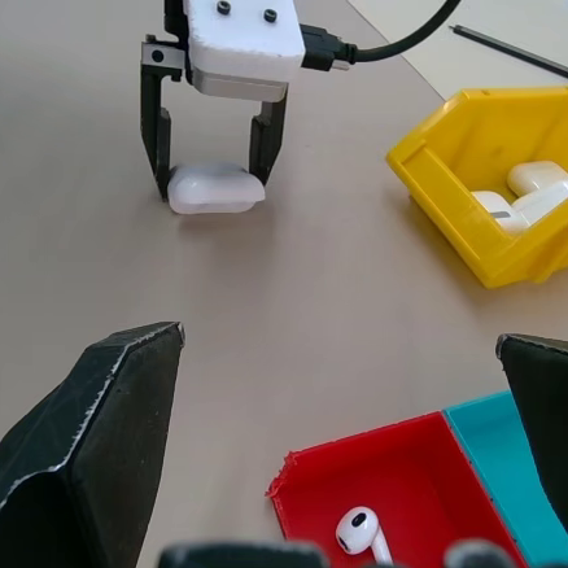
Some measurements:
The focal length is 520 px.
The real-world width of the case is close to 30 mm.
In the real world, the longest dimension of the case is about 58 mm.
